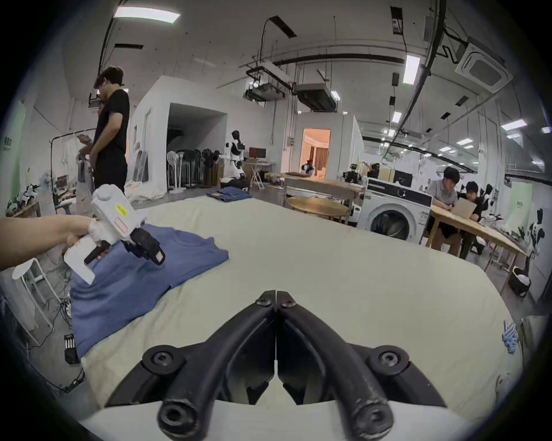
distance the spot at pixel (311,100) to the spot at pixel (336,252) (m):
5.76
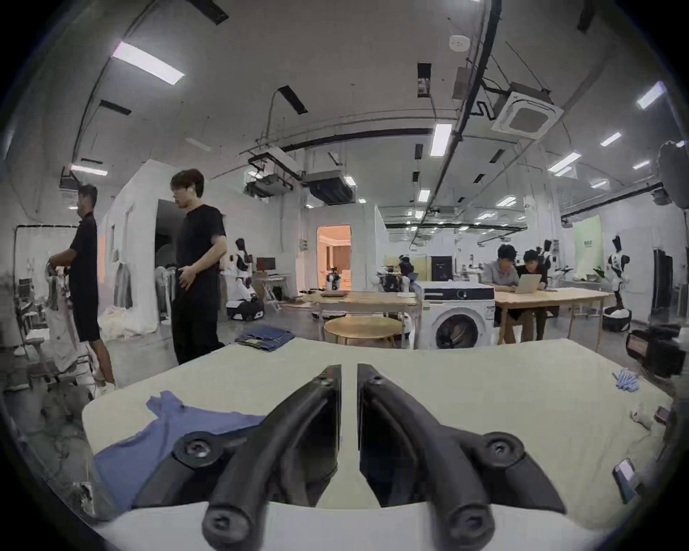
distance the spot at pixel (211,196) to the spot at pixel (284,268) (m):
3.09
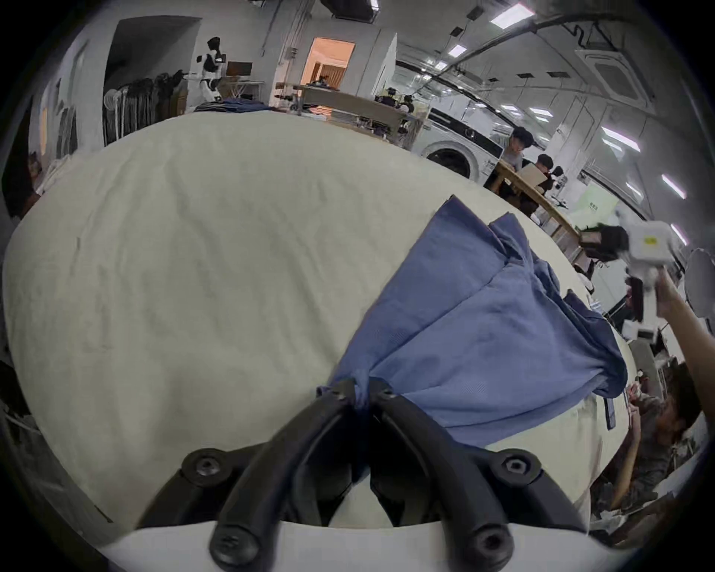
distance the spot at pixel (429,140) to the spot at pixel (485,155) (m):
0.40
